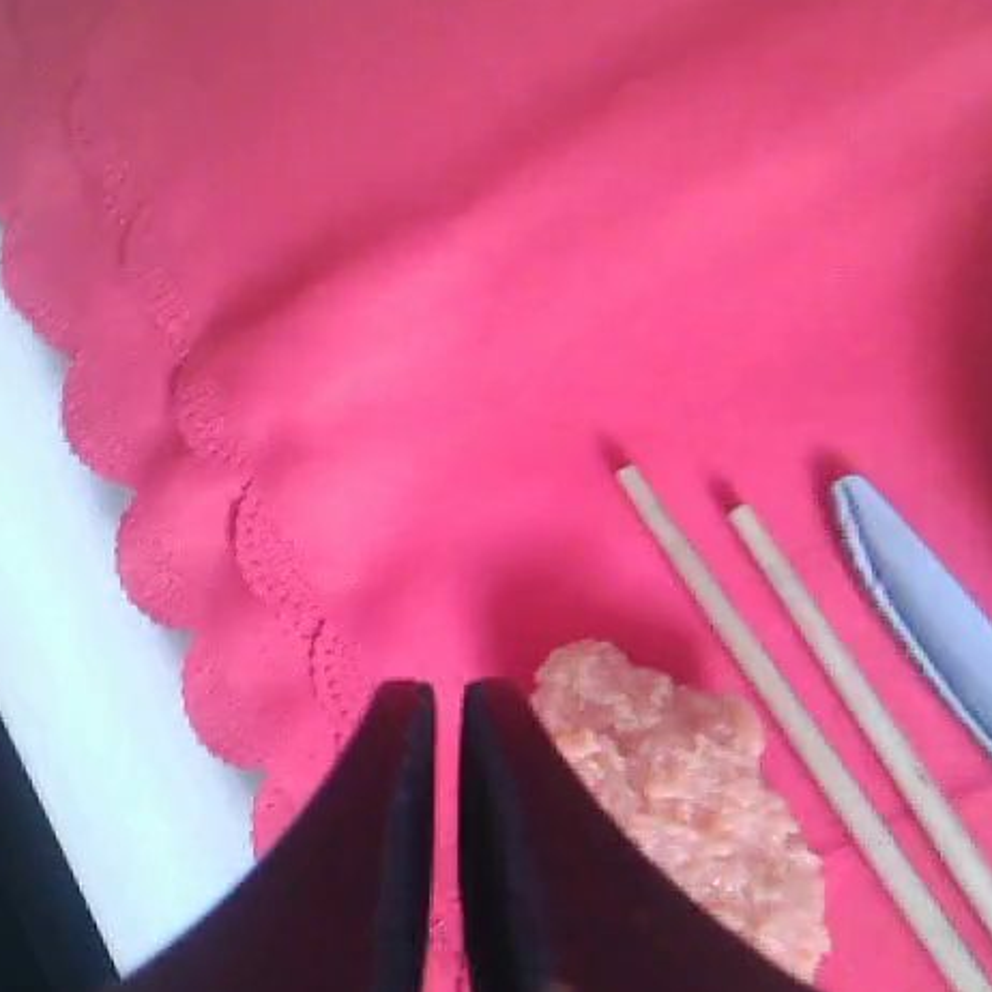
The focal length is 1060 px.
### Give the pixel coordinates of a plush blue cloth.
Plush blue cloth not visible.

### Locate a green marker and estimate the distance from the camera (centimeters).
Can't see any green marker.

### How much farther forward along the approach axis is the chopsticks at (769,673) than the fingertips?
8.5 centimeters.

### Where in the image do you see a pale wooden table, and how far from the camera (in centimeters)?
Can't see any pale wooden table.

